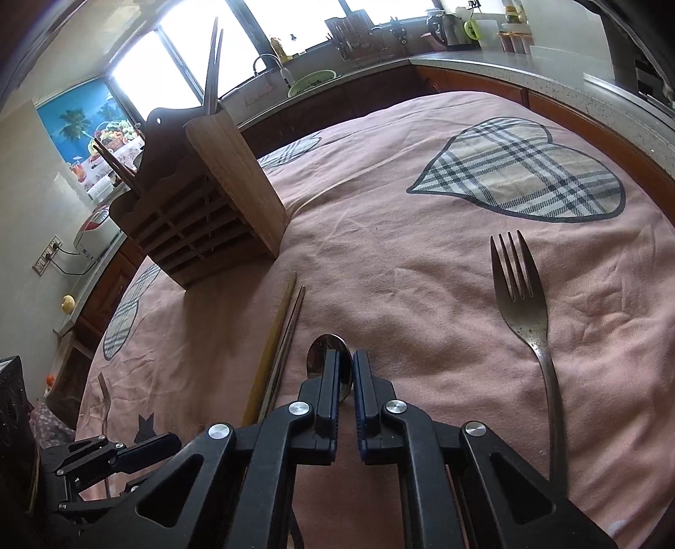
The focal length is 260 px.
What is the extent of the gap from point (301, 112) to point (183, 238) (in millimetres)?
1228

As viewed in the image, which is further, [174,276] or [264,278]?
[174,276]

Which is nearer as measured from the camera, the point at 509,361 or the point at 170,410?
the point at 509,361

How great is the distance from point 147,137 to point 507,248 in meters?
0.334

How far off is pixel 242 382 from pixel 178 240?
155 mm

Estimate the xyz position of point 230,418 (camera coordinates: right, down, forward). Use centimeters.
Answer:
(-6.9, 8.0, 13.6)

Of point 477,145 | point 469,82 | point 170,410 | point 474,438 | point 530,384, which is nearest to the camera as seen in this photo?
point 474,438

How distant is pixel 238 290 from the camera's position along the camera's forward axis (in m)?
0.215

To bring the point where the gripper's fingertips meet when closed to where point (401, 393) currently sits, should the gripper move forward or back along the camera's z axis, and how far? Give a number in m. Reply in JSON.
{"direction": "back", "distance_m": 0.020}

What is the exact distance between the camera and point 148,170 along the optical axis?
163 mm

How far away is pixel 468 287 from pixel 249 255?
18.3cm

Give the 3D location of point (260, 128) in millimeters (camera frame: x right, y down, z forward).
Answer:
(-440, -858, 1140)

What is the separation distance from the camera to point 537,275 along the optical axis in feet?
0.364

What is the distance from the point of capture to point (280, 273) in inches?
7.99

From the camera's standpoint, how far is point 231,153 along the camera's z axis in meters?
0.179

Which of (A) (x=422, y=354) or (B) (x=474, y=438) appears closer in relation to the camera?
(B) (x=474, y=438)

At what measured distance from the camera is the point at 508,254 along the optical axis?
12.5 centimetres

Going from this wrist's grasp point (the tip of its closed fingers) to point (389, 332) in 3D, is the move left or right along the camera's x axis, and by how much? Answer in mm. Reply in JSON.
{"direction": "right", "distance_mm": 23}

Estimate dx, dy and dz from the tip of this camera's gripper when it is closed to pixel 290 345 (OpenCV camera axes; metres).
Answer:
(-0.033, -0.002, 0.026)

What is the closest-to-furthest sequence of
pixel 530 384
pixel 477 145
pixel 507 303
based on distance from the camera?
pixel 530 384 → pixel 507 303 → pixel 477 145

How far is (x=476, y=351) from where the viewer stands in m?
0.106

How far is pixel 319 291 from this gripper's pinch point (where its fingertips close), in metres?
0.058

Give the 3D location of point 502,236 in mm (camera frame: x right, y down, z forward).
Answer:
(99, -33, 137)

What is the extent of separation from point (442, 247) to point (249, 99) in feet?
6.454

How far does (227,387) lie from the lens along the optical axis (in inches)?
6.01

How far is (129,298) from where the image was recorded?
1.183 ft
